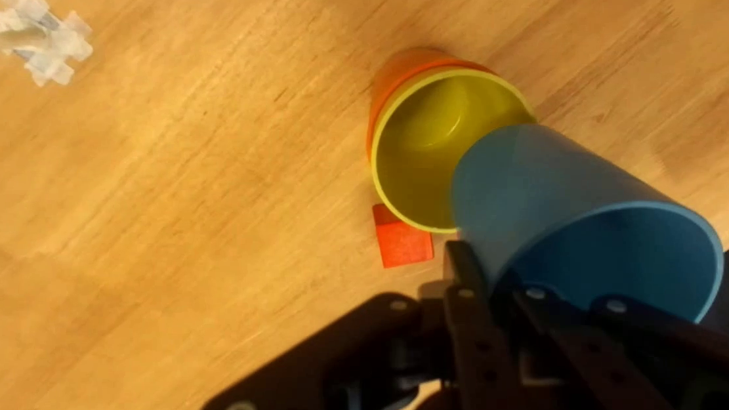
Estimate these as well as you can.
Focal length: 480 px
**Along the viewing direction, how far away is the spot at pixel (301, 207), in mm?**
342 mm.

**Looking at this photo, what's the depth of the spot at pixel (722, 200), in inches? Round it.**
14 in.

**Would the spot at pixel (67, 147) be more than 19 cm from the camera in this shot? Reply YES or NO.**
YES.

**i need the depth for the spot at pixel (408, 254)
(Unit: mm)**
334 mm.

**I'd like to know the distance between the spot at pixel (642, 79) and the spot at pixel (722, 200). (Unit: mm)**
135 mm.

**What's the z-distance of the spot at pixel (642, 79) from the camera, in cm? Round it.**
31 cm.

